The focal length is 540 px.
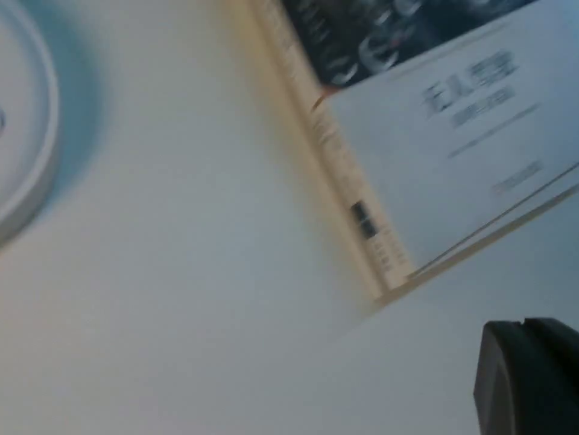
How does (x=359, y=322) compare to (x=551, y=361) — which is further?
(x=359, y=322)

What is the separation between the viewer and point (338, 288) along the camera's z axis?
1.114ft

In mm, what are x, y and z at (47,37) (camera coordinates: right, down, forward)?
(-143, -107, 334)

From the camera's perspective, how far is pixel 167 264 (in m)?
0.319

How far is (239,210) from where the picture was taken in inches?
13.30

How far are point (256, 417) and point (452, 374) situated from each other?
12.8cm

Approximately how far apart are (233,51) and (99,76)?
85mm

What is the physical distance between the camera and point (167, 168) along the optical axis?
333 mm

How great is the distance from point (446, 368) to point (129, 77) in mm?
268

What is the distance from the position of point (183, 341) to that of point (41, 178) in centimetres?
11.4

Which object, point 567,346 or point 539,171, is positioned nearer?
point 567,346

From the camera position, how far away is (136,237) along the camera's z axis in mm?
318

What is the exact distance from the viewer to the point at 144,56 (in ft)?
1.137

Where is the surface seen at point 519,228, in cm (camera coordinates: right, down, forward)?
(16.3, 0.7, 38.0)

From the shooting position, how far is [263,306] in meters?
0.325

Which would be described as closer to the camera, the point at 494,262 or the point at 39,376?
the point at 39,376

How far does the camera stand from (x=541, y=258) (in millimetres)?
377

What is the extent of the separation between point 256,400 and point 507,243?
20.2 centimetres

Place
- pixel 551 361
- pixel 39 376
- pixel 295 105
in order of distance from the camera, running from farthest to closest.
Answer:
pixel 295 105 > pixel 39 376 > pixel 551 361

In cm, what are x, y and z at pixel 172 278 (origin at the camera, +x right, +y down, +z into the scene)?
(-6.7, 3.5, 31.7)

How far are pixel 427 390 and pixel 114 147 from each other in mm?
240

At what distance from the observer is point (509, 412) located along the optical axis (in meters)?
0.094

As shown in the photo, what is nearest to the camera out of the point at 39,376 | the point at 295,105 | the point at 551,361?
the point at 551,361
